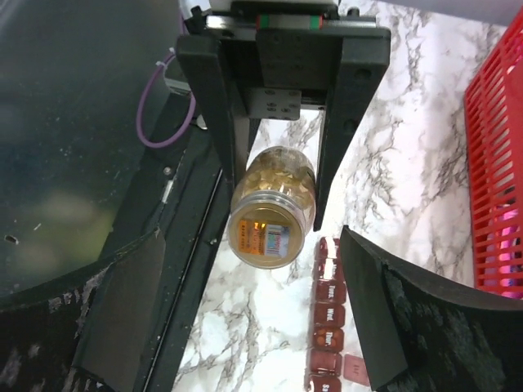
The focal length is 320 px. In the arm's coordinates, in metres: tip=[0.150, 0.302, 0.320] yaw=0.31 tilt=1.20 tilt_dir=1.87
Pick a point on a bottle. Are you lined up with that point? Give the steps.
Bottle: pixel (273, 204)
Spot straight below the gripper: (251, 245)
Gap right in the picture ≈ 0.011 m
Gap up in the picture ≈ 0.018 m
Picture right, in the arm's axes = (cos(yaw), sin(yaw)) = (cos(0.31), sin(0.31)) = (0.952, 0.305)
Picture up, in the arm's axes = (-sin(yaw), cos(yaw)) = (-0.305, 0.952)
Move = gap right * picture right + gap up * picture up = 0.011 * (0.952, 0.305) + 0.018 * (-0.305, 0.952) = (0.005, 0.020) m
Target = tip + move = (0.150, 0.302) + (0.005, 0.020) = (0.155, 0.322) m
Distance to move = sqrt(0.005^2 + 0.020^2) = 0.021 m
Lined up (within 0.02 m)? 0.021 >= 0.02, so no
